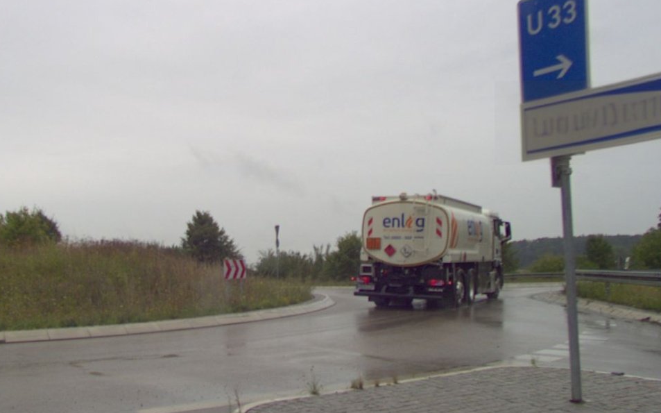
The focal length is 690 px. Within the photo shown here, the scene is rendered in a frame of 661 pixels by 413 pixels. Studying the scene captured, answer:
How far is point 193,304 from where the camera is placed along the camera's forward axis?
1534 centimetres

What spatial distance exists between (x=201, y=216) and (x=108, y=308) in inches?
1384

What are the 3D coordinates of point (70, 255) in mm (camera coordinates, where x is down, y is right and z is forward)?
(1344, -7361, 18644)

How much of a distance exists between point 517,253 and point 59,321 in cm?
961

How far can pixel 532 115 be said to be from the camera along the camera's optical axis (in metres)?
6.44

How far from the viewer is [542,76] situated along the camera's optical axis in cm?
641

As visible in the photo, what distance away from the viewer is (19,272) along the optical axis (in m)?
16.6

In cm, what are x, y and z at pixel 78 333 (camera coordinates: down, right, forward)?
(226, -461, 1203)

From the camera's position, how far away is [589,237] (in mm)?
70257

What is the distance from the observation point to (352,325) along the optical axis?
1880 cm

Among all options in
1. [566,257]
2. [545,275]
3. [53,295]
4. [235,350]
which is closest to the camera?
[235,350]

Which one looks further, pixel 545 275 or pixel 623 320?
pixel 545 275

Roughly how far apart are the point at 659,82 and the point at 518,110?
113cm

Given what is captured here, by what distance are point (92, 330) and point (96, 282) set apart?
164 inches

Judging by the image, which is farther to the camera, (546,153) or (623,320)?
(623,320)

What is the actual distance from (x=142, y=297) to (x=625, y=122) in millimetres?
13331

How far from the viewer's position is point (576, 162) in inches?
246

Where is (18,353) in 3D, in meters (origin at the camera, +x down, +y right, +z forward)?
(2.46, -5.37, 11.10)

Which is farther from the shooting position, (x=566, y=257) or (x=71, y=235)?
(x=566, y=257)

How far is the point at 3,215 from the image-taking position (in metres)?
24.3

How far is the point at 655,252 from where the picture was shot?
72539mm

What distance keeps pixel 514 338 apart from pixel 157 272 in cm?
1473

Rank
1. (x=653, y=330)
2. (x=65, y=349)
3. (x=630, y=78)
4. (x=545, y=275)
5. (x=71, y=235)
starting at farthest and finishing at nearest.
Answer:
(x=545, y=275) → (x=71, y=235) → (x=653, y=330) → (x=65, y=349) → (x=630, y=78)
